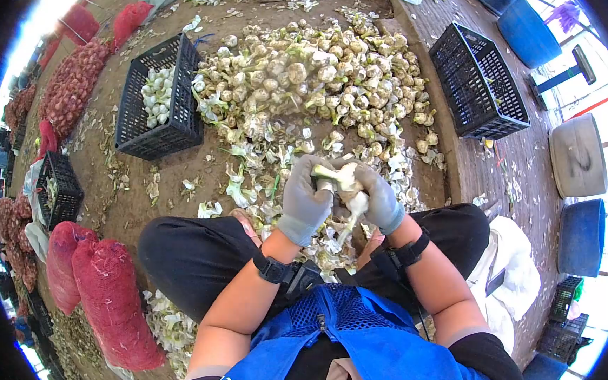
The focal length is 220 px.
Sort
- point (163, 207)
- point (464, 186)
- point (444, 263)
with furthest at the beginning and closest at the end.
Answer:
point (163, 207), point (464, 186), point (444, 263)

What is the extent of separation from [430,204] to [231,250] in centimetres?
74.2

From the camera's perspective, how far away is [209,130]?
2.487ft

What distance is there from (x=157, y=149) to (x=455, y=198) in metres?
1.159

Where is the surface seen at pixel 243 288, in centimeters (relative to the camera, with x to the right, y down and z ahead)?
(-9.1, 14.5, 28.9)

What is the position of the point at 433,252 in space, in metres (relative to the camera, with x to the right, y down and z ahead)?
(0.212, 0.102, 0.298)

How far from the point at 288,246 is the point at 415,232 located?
205 mm

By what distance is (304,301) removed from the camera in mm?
334

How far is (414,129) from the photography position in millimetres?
772

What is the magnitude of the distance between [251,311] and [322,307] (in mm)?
116

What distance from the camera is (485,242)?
12.09 inches

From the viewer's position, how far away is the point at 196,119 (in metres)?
0.724

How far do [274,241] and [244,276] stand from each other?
71 millimetres

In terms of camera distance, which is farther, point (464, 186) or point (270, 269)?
point (464, 186)

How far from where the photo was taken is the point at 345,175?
1.006ft

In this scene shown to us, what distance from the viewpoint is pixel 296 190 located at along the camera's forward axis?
297 mm

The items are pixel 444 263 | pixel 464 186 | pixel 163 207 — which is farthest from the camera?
pixel 163 207

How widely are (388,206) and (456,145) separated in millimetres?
616

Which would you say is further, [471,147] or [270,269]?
[471,147]

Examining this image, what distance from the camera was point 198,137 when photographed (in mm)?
715

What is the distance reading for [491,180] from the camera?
66.4 cm

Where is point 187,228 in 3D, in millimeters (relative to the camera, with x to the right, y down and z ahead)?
(-204, 66, 333)
